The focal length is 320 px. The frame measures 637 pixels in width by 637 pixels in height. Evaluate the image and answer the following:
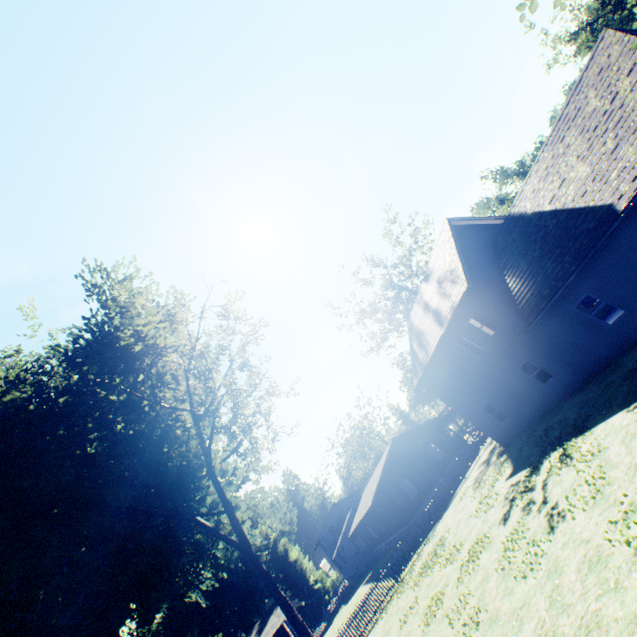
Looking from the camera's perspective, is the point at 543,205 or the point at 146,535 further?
the point at 146,535

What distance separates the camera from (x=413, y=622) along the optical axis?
14.0m

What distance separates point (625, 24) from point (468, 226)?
2892 cm

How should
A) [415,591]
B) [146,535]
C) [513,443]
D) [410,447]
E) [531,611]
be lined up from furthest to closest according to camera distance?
[410,447]
[146,535]
[513,443]
[415,591]
[531,611]

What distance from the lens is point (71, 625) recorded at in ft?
52.7

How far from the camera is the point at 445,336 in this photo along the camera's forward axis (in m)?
20.7

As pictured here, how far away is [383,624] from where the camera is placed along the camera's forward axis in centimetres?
1816

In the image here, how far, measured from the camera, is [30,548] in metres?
10.5

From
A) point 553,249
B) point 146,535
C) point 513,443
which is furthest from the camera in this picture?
point 146,535

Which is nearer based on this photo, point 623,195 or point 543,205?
point 623,195

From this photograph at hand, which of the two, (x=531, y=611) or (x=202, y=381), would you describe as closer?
(x=531, y=611)

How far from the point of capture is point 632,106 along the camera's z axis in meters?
11.2

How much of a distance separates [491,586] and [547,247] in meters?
13.9

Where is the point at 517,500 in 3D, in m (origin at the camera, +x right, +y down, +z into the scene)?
(8.11, 7.42, 13.01)

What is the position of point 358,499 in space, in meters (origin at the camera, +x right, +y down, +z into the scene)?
(7.63, 34.19, 60.28)

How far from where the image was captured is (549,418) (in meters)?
16.7

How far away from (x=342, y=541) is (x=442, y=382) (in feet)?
124

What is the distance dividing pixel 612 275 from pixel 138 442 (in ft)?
68.1

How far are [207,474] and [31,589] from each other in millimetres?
9885

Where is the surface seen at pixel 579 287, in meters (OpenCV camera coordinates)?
(11.23, -1.35, 13.70)

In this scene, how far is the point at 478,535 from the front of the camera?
46.6 ft

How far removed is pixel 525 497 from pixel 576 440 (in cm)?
297

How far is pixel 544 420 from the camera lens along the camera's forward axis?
17.3 meters
